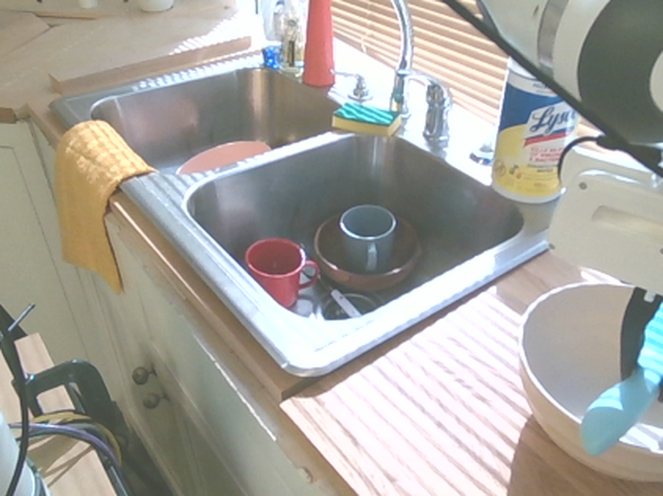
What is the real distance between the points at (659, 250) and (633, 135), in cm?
13.7
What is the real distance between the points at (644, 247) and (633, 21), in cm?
18.9
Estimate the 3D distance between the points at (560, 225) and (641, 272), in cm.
6.1
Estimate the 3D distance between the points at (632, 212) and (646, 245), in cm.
2.4
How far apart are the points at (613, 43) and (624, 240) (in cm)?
18.1
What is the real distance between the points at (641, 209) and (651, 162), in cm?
3.0
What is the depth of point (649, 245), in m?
0.403
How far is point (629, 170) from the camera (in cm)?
40.1
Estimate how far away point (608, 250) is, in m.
0.422
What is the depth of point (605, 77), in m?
0.276
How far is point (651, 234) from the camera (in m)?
0.401
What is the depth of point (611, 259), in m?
0.423
